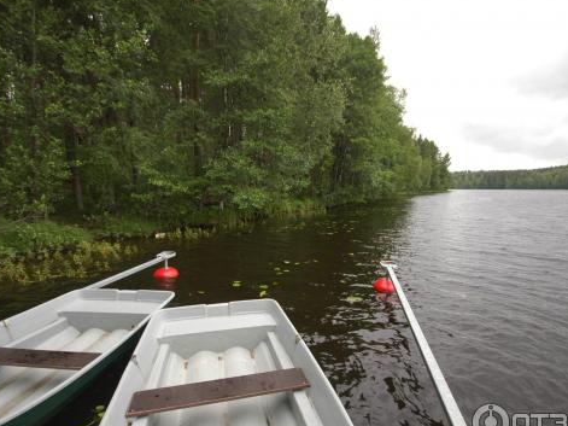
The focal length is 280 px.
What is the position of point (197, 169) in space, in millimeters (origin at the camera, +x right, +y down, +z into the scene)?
(-5455, -2741, 18046)

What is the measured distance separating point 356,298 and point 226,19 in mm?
16619

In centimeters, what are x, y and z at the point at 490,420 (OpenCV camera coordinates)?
(300, 301, 405)

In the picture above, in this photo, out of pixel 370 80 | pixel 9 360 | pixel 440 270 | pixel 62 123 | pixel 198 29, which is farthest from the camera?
pixel 370 80

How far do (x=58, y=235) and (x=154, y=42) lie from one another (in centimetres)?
1217

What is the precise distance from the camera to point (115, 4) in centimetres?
1278

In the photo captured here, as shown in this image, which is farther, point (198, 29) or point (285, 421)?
point (198, 29)

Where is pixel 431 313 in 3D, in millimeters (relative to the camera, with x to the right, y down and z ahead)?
(3713, 2520, 7055)

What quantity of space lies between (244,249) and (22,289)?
7.51 m

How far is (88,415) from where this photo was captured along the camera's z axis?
4.07 metres

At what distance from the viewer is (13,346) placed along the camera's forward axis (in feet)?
15.1

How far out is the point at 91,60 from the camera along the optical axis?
12.8m

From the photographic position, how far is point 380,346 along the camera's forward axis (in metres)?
5.68

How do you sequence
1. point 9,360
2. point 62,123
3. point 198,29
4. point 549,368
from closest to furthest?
1. point 9,360
2. point 549,368
3. point 62,123
4. point 198,29

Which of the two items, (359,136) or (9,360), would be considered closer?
(9,360)

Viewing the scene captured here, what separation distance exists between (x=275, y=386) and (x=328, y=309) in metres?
4.14

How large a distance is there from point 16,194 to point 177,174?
6.85 metres

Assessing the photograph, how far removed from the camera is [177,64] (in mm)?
16530

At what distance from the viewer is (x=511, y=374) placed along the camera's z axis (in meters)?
4.86

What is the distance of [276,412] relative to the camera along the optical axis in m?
3.46

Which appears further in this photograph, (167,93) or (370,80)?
(370,80)

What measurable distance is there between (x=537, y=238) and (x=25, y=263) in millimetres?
24960

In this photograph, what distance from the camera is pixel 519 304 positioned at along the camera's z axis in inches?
296
